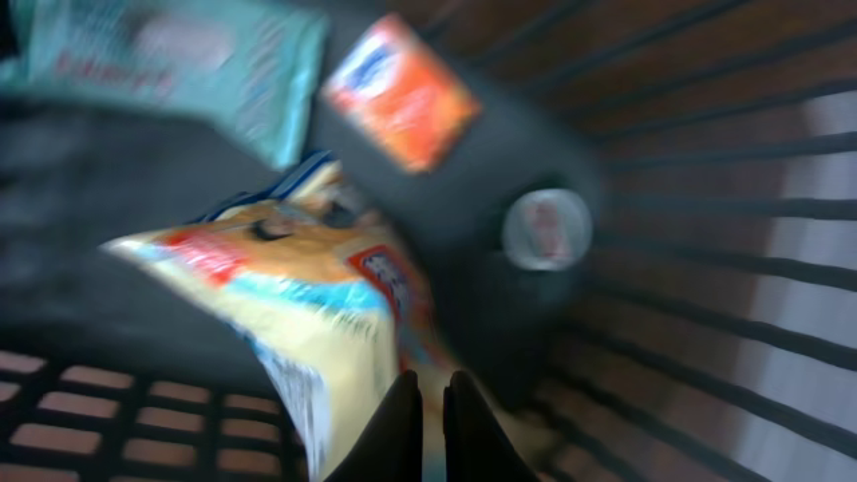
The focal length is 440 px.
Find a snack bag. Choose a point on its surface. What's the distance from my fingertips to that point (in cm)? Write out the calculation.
Where the fingertips would meet: pixel (427, 395), depth ~ 9.5 cm
Snack bag: pixel (397, 93), depth ~ 25.8 cm
Ahead = object depth - fingertip depth = 25.8 - 9.5 = 16.3 cm
Right of the fingertips ~ -2.0 cm
Down from the fingertips ~ -12.2 cm
Straight-line distance = sqrt(ahead**2 + right**2 + down**2) = sqrt(16.3**2 + (-2.0)**2 + (-12.2)**2) = 20.5 cm
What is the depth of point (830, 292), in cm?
20.4
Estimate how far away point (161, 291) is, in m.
0.23
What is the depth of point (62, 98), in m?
0.20
